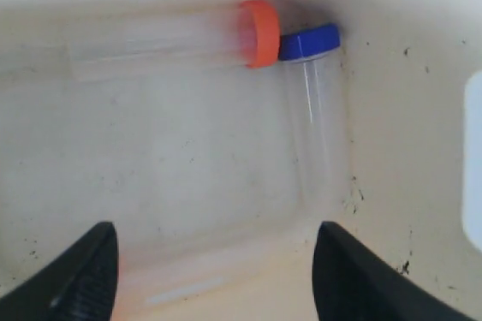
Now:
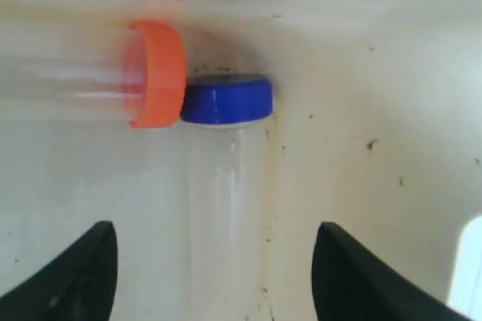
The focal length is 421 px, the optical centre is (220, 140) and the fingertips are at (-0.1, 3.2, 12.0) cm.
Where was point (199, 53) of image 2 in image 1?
[287, 17]
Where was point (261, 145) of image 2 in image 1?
[337, 73]
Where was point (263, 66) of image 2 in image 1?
[331, 16]
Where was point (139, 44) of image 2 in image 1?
[246, 16]
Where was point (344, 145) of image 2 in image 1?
[392, 58]
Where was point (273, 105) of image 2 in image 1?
[340, 41]
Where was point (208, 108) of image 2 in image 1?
[296, 49]
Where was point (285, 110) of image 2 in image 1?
[350, 45]
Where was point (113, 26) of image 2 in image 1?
[230, 8]
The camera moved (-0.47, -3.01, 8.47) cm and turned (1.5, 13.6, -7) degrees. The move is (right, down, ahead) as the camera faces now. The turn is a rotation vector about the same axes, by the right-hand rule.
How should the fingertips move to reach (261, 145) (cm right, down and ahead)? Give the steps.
Same point in image 1: (337, 73)
Lens distortion: small
Without the rotation = (337, 73) rotated by (-1.5, -13.6, 7) degrees = (240, 95)
Shift in y = 95 − 145 = -50 px
Pixels from centre = 95 − 140 = -45 px
Depth = (focal length × move down − pixels from centre × move ahead) / shift = (421 × (-3.01) − (-45) × 8.47) / (-50) = (-1267.21 − (-381.15)) / (-50) = -886.06 / (-50) = 17.7 cm
Right of the camera = (x − centre x) × depth / focal length = (261 − 220) × 17.7 / 421 = 1.7 cm
Down from the camera = (y − centre y) × depth / focal length = (145 − 140) × 17.7 / 421 = 0.2 cm
From the fingertips = (right, down, depth) − fingertips = (1.7, 0.2, 17.7) − (-0.1, 3.2, 12.0) = (1.8, -3.0, 5.7) cm
Between the fingers? no
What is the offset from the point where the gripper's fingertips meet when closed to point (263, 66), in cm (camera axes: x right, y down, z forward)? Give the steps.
Same point in image 1: (331, 16)
Lens distortion: small
Without the rotation = (331, 16) rotated by (-1.5, -13.6, 7) degrees = (241, 40)
Shift in y = 40 − 66 = -26 px
Pixels from centre = 40 − 140 = -100 px
Depth = (focal length × move down − pixels from centre × move ahead) / shift = (421 × (-3.01) − (-100) × 8.47) / (-26) = (-1267.21 − (-847)) / (-26) = -420.21 / (-26) = 16.2 cm
Right of the camera = (x − centre x) × depth / focal length = (263 − 220) × 16.2 / 421 = 1.7 cm
Down from the camera = (y − centre y) × depth / focal length = (66 − 140) × 16.2 / 421 = -2.8 cm
From the fingertips = (right, down, depth) − fingertips = (1.7, -2.8, 16.2) − (-0.1, 3.2, 12.0) = (1.8, -6.0, 4.2) cm
Between the fingers? no
